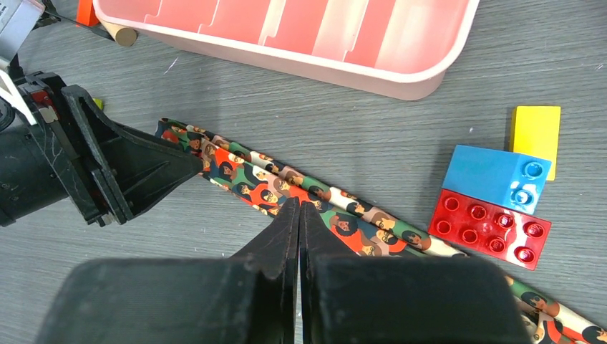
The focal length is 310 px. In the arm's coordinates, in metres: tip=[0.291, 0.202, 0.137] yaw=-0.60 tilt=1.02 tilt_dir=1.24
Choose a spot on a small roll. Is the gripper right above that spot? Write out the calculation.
Small roll: pixel (125, 42)
Where the gripper would land: (356, 204)
Error right in the picture ~ -0.270 m
Error up in the picture ~ 0.186 m
Picture right, in the arm's axes = (cos(yaw), sin(yaw)) = (cos(-0.60), sin(-0.60)) = (0.825, -0.565)
Picture up, in the arm's axes = (-sin(yaw), cos(yaw)) = (0.565, 0.825)
Move = error right * picture right + error up * picture up = -0.270 * (0.825, -0.565) + 0.186 * (0.565, 0.825) = (-0.118, 0.306) m
New position = tip + move = (0.291, 0.202) + (-0.118, 0.306) = (0.173, 0.508) m
Length of the move = sqrt((-0.118)**2 + 0.306**2) = 0.328 m
Lined up (within 0.02 m)? 0.328 >= 0.02, so no
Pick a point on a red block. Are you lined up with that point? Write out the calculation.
Red block: pixel (481, 226)
Where the gripper would land: (356, 204)
Error right in the picture ~ 0.087 m
Error up in the picture ~ -0.012 m
Picture right, in the arm's axes = (cos(yaw), sin(yaw)) = (cos(-0.60), sin(-0.60)) = (0.825, -0.565)
Picture up, in the arm's axes = (-sin(yaw), cos(yaw)) = (0.565, 0.825)
Move = error right * picture right + error up * picture up = 0.087 * (0.825, -0.565) + (-0.012) * (0.565, 0.825) = (0.065, -0.059) m
New position = tip + move = (0.291, 0.202) + (0.065, -0.059) = (0.356, 0.143) m
Length of the move = sqrt(0.065**2 + (-0.059)**2) = 0.088 m
Lined up (within 0.02 m)? 0.088 >= 0.02, so no
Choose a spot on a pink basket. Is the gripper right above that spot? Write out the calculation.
Pink basket: pixel (380, 46)
Where the gripper would land: (356, 204)
Error right in the picture ~ 0.021 m
Error up in the picture ~ 0.131 m
Picture right, in the arm's axes = (cos(yaw), sin(yaw)) = (cos(-0.60), sin(-0.60)) = (0.825, -0.565)
Picture up, in the arm's axes = (-sin(yaw), cos(yaw)) = (0.565, 0.825)
Move = error right * picture right + error up * picture up = 0.021 * (0.825, -0.565) + 0.131 * (0.565, 0.825) = (0.091, 0.096) m
New position = tip + move = (0.291, 0.202) + (0.091, 0.096) = (0.382, 0.298) m
Length of the move = sqrt(0.091**2 + 0.096**2) = 0.132 m
Lined up (within 0.02 m)? 0.132 >= 0.02, so no
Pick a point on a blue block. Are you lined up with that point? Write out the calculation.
Blue block: pixel (500, 177)
Where the gripper would land: (356, 204)
Error right in the picture ~ 0.097 m
Error up in the picture ~ 0.018 m
Picture right, in the arm's axes = (cos(yaw), sin(yaw)) = (cos(-0.60), sin(-0.60)) = (0.825, -0.565)
Picture up, in the arm's axes = (-sin(yaw), cos(yaw)) = (0.565, 0.825)
Move = error right * picture right + error up * picture up = 0.097 * (0.825, -0.565) + 0.018 * (0.565, 0.825) = (0.090, -0.040) m
New position = tip + move = (0.291, 0.202) + (0.090, -0.040) = (0.381, 0.162) m
Length of the move = sqrt(0.090**2 + (-0.040)**2) = 0.098 m
Lined up (within 0.02 m)? 0.098 >= 0.02, so no
